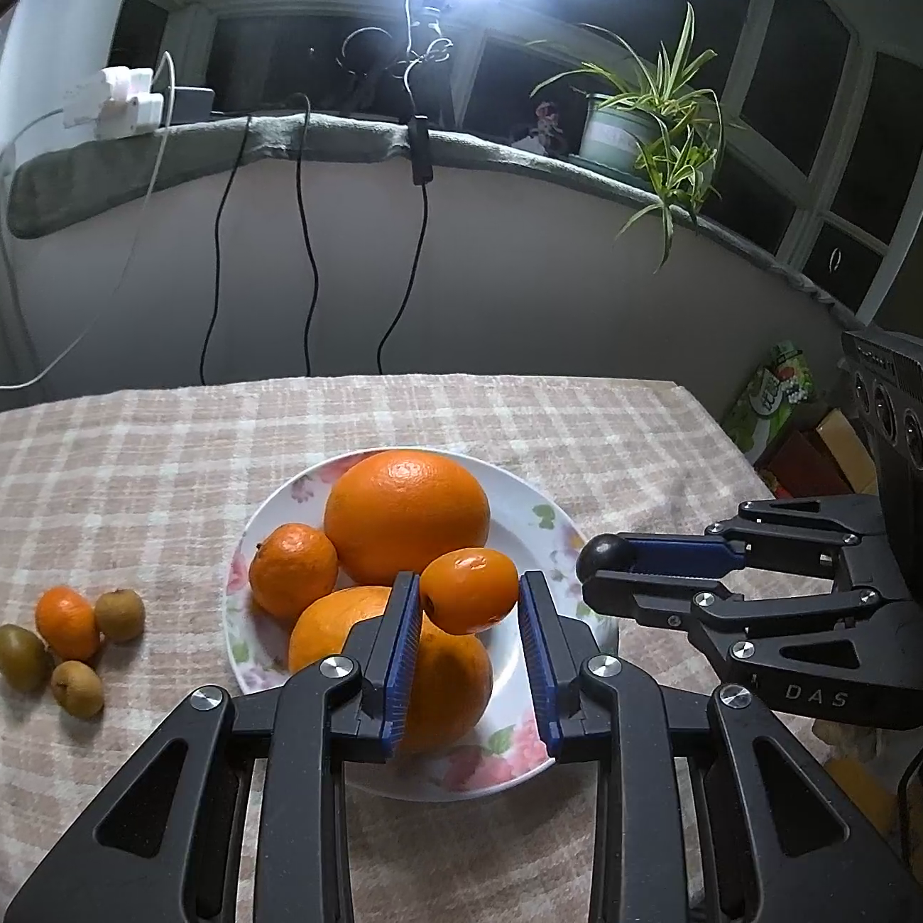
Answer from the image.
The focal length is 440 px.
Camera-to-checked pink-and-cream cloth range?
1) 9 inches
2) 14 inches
1)

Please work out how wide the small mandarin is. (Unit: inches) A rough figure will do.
1 inch

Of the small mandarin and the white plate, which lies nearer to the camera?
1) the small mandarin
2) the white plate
1)

